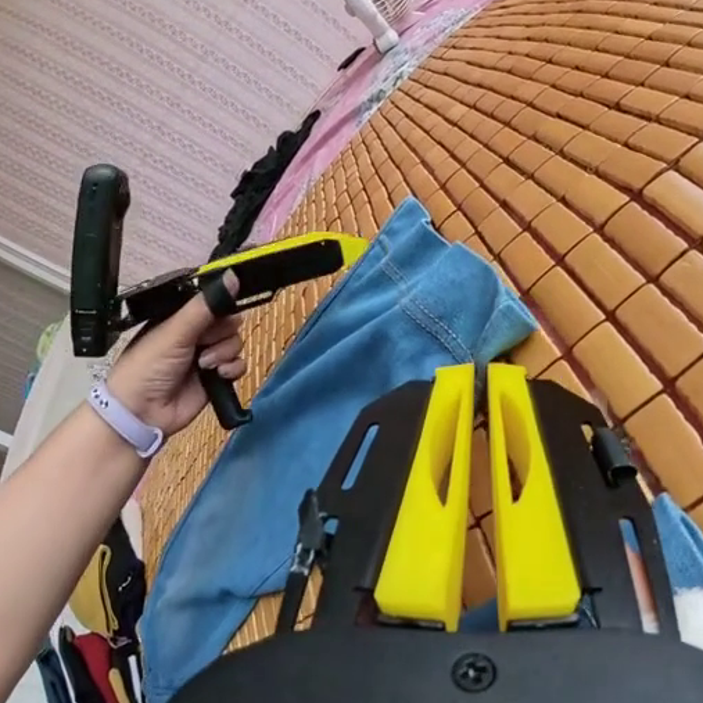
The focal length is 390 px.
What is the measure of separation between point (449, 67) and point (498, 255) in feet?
1.402

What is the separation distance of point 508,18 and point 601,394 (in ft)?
1.873

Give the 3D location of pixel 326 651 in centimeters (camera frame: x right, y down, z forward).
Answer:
(-0.7, 4.3, 4.8)

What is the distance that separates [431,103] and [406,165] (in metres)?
0.126

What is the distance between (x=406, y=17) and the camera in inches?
34.82

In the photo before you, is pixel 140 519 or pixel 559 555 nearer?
pixel 559 555

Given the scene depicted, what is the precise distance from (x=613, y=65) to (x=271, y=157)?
4.123 ft

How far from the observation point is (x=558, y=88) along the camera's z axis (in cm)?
25.3

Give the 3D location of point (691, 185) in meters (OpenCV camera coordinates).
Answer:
(0.157, -0.086, 0.129)

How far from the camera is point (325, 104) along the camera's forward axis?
4.074ft

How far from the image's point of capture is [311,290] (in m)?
0.483

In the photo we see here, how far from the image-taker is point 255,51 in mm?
1513

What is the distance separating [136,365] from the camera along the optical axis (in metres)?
0.282

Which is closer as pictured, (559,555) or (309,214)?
(559,555)

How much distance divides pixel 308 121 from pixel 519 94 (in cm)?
109.6

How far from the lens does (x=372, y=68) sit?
951 millimetres

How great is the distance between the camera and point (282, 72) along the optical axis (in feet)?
5.229

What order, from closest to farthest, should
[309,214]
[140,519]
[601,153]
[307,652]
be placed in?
[307,652], [601,153], [309,214], [140,519]

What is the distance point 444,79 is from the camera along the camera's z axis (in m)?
0.463

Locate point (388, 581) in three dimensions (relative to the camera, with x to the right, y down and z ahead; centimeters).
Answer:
(0.4, 4.0, 6.2)

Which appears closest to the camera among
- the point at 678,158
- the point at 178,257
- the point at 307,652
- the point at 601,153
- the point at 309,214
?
the point at 307,652

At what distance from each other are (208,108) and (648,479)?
84.45 inches

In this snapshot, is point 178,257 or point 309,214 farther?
point 178,257
